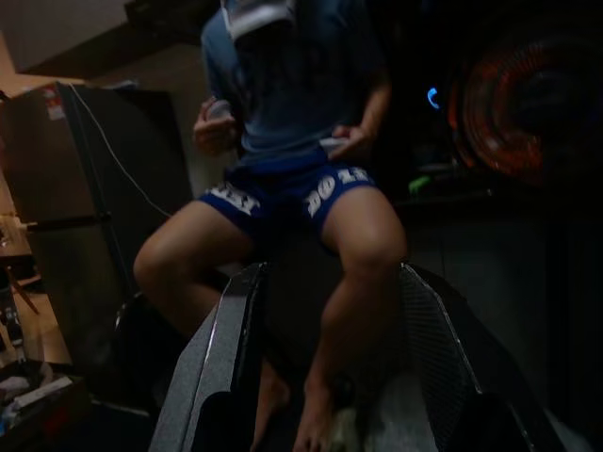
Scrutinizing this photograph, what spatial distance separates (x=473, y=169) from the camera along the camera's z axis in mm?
774

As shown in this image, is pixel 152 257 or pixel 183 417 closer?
pixel 183 417

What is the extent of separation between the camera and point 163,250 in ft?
2.54

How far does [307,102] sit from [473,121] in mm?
350

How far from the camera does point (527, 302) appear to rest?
33.64 inches

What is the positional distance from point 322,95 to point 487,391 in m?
0.84

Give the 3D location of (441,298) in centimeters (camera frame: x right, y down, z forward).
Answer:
(3.2, 1.9, 8.9)

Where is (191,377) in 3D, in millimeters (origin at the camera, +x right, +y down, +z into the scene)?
(-21, 30, 72)

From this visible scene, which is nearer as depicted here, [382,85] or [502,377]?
[502,377]

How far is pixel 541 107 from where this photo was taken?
0.68 m

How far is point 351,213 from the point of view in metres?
0.70

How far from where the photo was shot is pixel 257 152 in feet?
2.96

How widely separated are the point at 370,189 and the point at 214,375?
0.69m

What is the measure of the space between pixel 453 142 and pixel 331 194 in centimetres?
28.5

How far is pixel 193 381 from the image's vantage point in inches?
2.79

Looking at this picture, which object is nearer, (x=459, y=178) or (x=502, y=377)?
(x=502, y=377)

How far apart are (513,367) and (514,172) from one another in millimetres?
751

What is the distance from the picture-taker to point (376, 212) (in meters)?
0.69

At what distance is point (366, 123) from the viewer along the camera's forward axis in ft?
2.76

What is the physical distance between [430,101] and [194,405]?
0.87m

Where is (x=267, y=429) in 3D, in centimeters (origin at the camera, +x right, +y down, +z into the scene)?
(-8.0, 47.4, 84.5)
